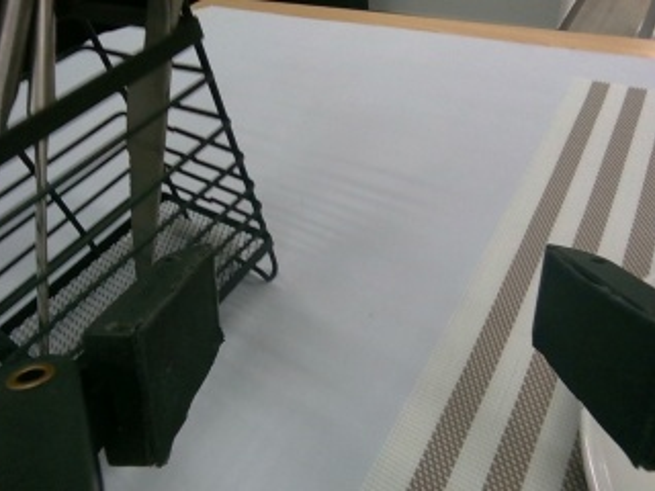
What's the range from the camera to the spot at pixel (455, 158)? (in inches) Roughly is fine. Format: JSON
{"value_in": 11}

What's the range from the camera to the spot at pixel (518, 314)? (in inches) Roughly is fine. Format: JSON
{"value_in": 8}

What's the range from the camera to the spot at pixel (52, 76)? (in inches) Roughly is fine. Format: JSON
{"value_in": 6}

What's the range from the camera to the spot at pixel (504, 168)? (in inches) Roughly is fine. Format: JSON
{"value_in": 10}

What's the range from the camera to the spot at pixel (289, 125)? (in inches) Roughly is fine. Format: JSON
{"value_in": 13}

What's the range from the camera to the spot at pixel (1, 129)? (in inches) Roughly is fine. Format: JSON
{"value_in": 6}

